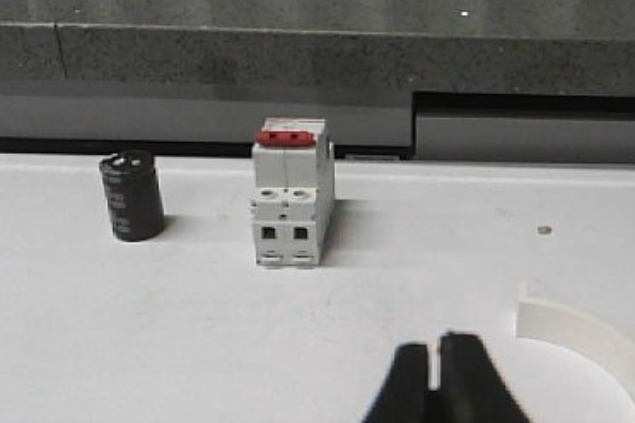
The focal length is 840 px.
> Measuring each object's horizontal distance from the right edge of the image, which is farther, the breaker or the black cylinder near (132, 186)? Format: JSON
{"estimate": "the black cylinder"}
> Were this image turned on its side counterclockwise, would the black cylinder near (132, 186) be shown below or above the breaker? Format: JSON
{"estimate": "below"}
